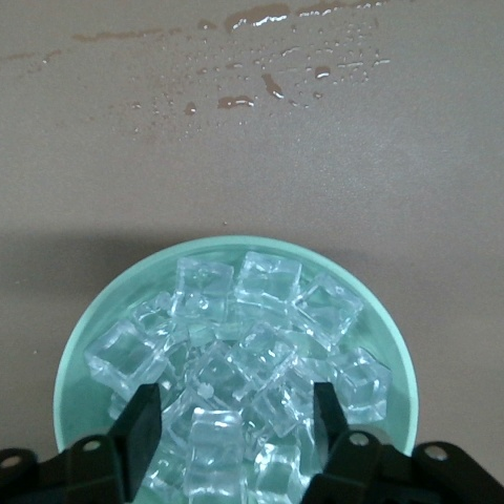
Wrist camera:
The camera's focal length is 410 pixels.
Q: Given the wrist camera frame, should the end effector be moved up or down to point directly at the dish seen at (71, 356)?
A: Up, as the camera sees it.
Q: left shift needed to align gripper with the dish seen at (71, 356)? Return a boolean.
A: true
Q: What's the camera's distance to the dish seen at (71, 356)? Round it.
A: The dish seen at (71, 356) sits about 6 inches away.
